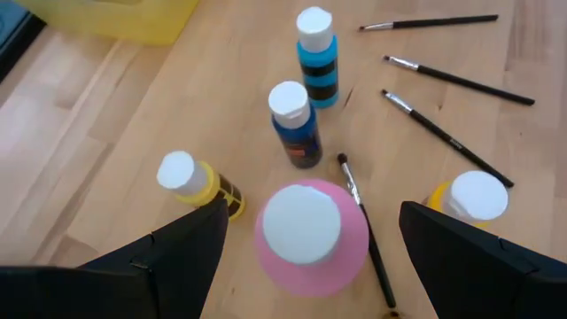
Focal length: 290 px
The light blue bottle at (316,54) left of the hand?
no
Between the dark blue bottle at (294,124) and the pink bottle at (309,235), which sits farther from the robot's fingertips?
the dark blue bottle
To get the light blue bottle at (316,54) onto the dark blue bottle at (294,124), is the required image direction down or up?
down
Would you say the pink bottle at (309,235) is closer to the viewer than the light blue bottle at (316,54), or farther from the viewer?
closer
